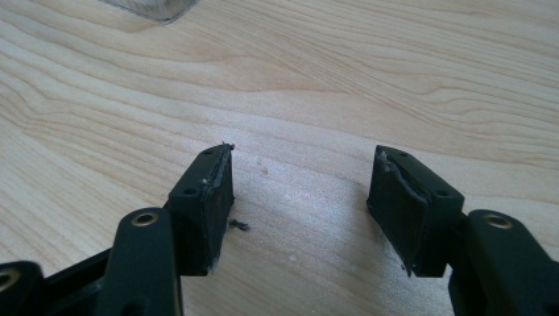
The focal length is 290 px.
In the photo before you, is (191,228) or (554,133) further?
(554,133)

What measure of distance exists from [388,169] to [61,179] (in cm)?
12.1

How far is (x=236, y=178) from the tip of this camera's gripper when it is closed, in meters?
0.025

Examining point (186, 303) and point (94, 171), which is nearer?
point (186, 303)

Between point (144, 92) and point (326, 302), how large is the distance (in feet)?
0.387

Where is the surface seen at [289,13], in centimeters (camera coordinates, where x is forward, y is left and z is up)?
(16.4, -0.6, 8.3)

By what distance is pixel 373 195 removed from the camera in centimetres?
10.4

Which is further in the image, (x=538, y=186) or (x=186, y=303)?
(x=538, y=186)

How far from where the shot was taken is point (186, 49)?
0.489 ft

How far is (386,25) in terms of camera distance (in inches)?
6.28

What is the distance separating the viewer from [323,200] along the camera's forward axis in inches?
4.27

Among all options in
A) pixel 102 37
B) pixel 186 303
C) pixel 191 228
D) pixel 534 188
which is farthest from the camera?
pixel 102 37

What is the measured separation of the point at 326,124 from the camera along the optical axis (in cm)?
12.6

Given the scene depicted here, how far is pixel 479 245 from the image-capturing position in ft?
0.191

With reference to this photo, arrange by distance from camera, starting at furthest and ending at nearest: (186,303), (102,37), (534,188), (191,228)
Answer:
(102,37), (534,188), (186,303), (191,228)

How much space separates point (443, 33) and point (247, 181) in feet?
0.448

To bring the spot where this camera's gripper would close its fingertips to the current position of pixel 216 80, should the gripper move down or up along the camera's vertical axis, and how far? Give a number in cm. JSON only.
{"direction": "up", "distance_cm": 4.4}

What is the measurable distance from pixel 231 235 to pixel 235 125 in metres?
0.048

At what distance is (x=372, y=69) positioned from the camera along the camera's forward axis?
143mm

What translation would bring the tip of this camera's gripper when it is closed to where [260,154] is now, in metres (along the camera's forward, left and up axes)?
(0.006, 0.016, 0.008)

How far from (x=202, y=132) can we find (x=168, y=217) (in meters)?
0.064

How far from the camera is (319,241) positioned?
101 millimetres

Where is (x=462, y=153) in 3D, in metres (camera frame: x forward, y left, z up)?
(0.119, -0.077, 0.002)

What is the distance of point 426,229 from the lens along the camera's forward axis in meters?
0.068

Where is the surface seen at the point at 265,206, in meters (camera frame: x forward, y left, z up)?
(0.107, 0.005, -0.018)

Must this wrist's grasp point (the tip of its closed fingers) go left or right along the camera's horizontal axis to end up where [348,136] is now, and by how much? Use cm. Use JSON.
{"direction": "right", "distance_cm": 2.1}

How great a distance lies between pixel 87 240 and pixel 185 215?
5.9 centimetres
